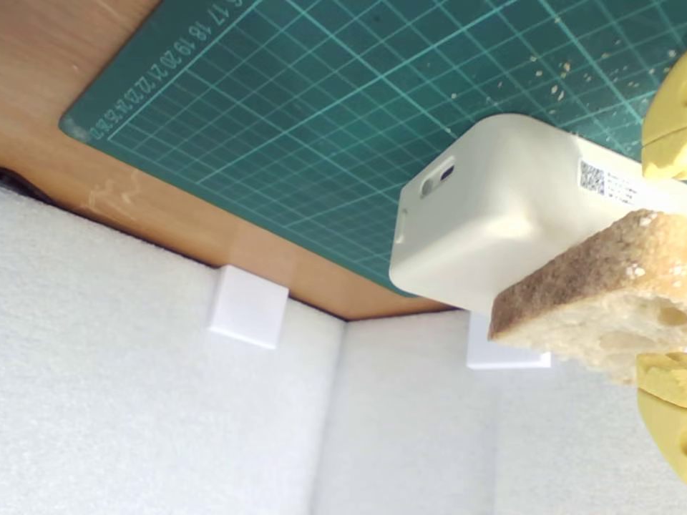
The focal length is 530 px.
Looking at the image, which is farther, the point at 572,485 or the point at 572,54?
the point at 572,485

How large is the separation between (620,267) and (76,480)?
1.341 feet

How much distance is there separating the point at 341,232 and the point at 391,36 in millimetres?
192

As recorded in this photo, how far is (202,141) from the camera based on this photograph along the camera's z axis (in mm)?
311

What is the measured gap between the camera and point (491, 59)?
21.4 centimetres

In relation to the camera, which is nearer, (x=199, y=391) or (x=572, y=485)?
(x=572, y=485)

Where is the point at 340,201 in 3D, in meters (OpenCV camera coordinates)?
(-0.002, -0.037, 0.347)

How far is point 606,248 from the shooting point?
19.8 centimetres

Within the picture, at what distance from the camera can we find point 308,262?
1.549 ft

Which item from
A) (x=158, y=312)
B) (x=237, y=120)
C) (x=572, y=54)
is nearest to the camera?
(x=572, y=54)

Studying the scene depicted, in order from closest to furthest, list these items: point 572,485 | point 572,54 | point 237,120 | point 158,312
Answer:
point 572,54, point 237,120, point 572,485, point 158,312

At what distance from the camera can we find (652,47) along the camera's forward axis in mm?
194

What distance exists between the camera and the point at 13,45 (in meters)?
0.27

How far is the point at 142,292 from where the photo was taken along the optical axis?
469 millimetres

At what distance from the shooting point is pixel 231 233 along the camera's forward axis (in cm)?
44.3

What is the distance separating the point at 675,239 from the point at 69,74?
28.9cm

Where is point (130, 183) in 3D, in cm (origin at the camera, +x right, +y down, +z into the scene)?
(-15.3, -5.3, 38.6)

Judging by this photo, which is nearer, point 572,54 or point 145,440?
point 572,54

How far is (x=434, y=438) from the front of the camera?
0.47 metres

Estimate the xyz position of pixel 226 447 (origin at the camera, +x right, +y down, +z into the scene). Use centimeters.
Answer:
(-10.9, 17.7, 49.3)

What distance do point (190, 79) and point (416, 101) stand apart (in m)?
0.11

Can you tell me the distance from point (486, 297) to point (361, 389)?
29.8 cm

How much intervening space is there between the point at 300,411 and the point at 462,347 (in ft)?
0.62
